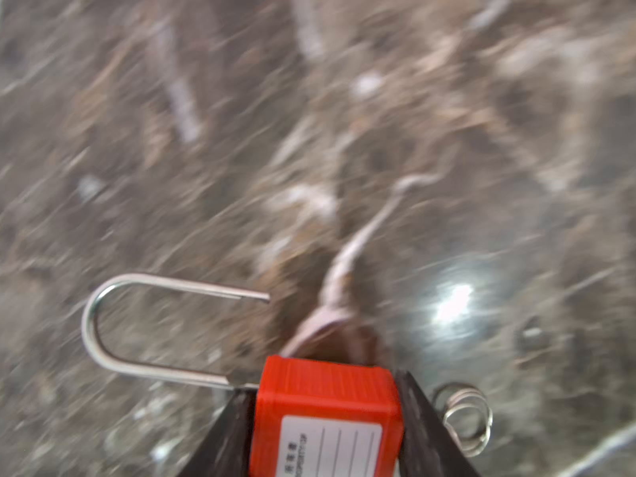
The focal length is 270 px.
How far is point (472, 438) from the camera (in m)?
0.10
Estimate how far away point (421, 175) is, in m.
0.10
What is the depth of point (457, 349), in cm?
10.1
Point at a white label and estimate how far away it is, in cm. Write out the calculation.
Location: (326, 448)
Endpoints: (279, 445), (377, 454)
Size in pixels = √((377 - 279)² + (454 - 445)²) = 98 px
Real size ≈ 2.9 cm
Distance from the camera = focal length × real size / size in pixels = 270 × 2.9 / 98 = 8.0 cm
